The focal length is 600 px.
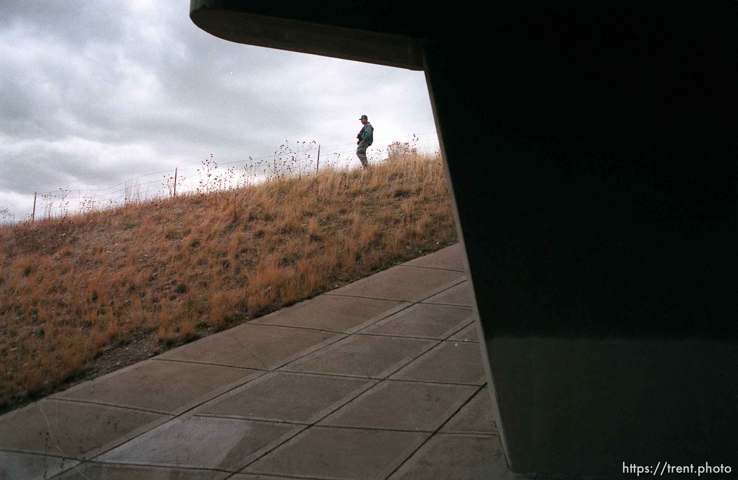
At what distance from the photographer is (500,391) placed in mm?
4496

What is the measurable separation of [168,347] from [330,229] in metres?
4.89

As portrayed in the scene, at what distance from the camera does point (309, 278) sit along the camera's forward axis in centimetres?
922

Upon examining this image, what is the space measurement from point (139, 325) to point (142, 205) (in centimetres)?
683

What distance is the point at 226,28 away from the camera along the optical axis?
450cm

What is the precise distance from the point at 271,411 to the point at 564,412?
259 centimetres

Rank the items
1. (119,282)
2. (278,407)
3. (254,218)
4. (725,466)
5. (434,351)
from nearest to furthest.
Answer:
(725,466) < (278,407) < (434,351) < (119,282) < (254,218)

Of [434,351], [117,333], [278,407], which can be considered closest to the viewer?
[278,407]

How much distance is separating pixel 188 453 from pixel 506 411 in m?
2.55

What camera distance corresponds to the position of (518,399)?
4.49 meters

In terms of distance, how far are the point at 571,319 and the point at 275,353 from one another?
3555 mm

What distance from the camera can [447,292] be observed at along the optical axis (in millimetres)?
8648

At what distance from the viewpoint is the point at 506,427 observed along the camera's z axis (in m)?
4.45

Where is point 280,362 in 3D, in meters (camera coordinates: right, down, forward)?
(-0.98, 1.35, 6.65)

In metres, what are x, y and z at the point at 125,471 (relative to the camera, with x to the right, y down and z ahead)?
(-1.88, 1.79, 4.65)

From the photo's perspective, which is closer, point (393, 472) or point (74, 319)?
point (393, 472)

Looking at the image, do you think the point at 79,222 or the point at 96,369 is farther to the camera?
the point at 79,222

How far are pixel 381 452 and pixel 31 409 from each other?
3685 mm

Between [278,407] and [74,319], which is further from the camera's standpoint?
[74,319]

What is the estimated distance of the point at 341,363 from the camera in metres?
6.51

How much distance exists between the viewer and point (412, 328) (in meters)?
7.43

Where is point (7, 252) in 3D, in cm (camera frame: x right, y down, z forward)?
(-704, 25, 1175)

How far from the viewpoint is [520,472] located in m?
4.39
